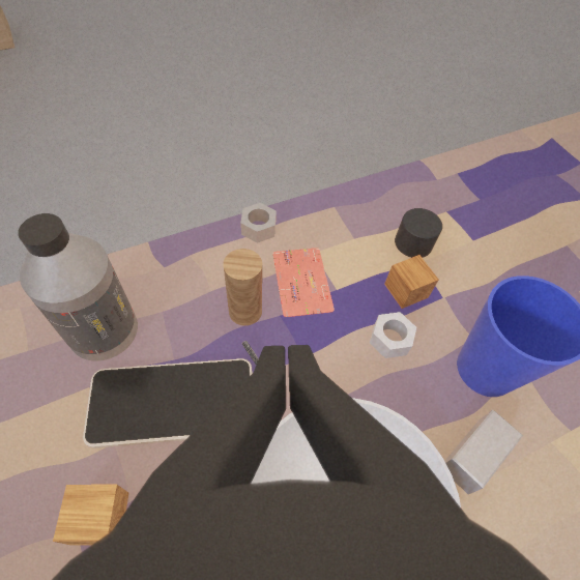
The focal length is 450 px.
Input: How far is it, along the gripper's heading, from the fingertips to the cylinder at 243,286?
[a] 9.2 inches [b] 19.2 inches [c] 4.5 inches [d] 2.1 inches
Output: [a]
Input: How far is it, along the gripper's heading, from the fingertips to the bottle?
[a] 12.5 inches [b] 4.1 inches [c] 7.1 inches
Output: [c]
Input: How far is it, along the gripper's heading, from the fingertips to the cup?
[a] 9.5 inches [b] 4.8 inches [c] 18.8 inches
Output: [a]
